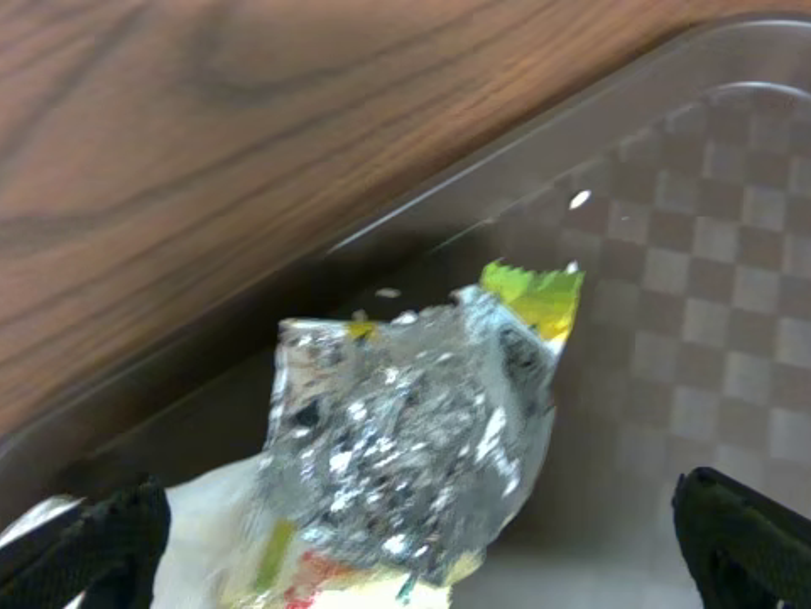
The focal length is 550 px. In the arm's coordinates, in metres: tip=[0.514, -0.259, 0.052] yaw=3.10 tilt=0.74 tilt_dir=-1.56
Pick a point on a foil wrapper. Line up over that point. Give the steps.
Foil wrapper: pixel (413, 415)
Spot straight below the gripper: (420, 496)
Offset right in the image ≈ -0.002 m
Offset up in the image ≈ 0.015 m
Image right, in the arm's axes = (cos(yaw), sin(yaw)) = (cos(3.10), sin(3.10)) = (-0.999, 0.042)
Image up, in the arm's axes = (-sin(yaw), cos(yaw)) = (-0.042, -0.999)
Move = offset right × image right + offset up × image up = -0.002 × (-0.999, 0.042) + 0.015 × (-0.042, -0.999) = (0.001, -0.015) m
Goal = tip + move = (0.514, -0.259) + (0.001, -0.015) = (0.515, -0.274) m
Distance to move = √(0.001² + (-0.015)²) = 0.015 m
Lined up before moving (within 0.02 m)? 0.015 < 0.02, so yes
